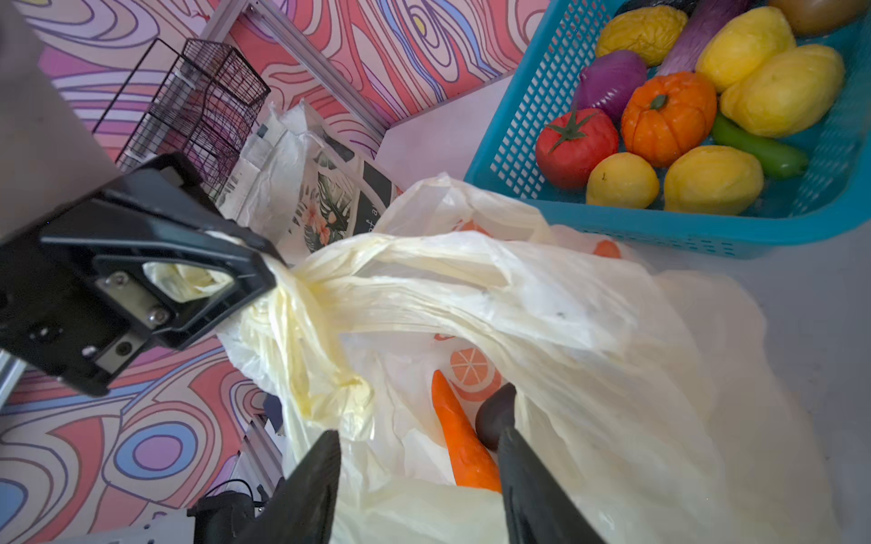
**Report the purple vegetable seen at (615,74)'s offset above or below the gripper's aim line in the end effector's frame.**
Up 4.6 in.

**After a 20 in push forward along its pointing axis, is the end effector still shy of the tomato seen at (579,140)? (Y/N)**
N.

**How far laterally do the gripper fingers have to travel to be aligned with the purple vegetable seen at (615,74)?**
Right 8.2 in.

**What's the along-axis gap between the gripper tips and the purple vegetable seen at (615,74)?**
About 11.9 in.

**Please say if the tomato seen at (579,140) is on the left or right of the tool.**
Right.

